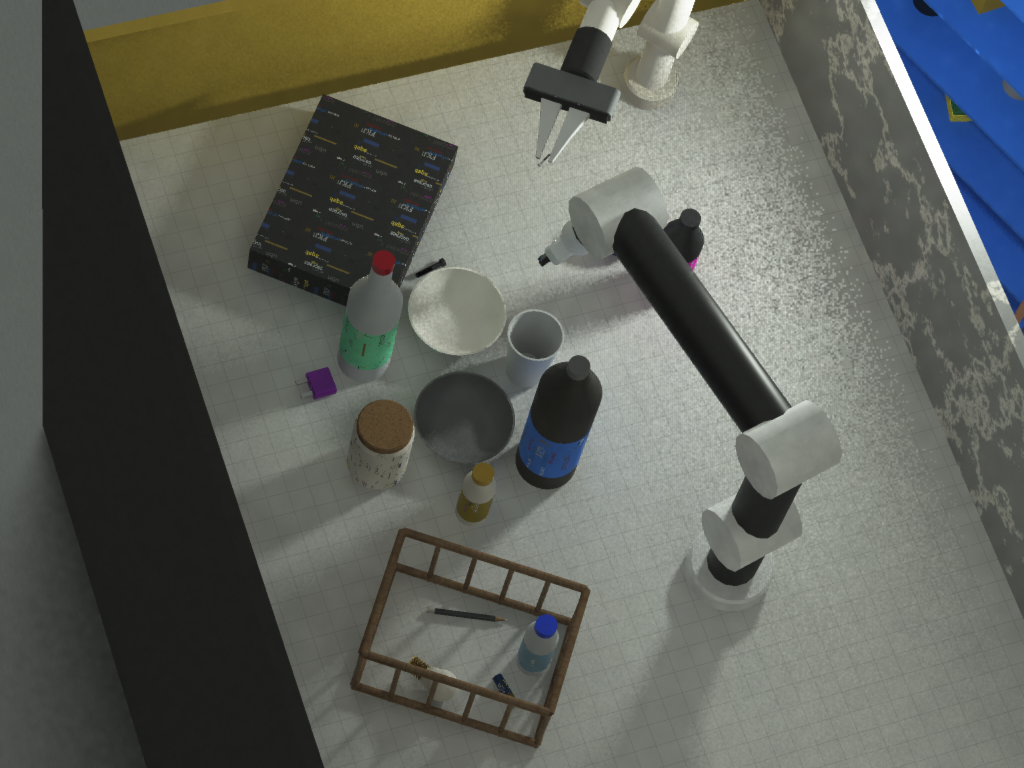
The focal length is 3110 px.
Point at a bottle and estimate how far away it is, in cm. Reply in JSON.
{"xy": [371, 322], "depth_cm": 428.1}
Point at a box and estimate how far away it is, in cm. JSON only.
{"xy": [350, 200], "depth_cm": 450.9}
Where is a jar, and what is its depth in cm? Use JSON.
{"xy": [380, 444], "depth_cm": 426.3}
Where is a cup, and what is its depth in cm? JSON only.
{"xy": [532, 346], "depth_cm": 448.3}
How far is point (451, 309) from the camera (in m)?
4.51
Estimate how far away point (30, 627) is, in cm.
522.0
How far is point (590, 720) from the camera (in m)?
4.27
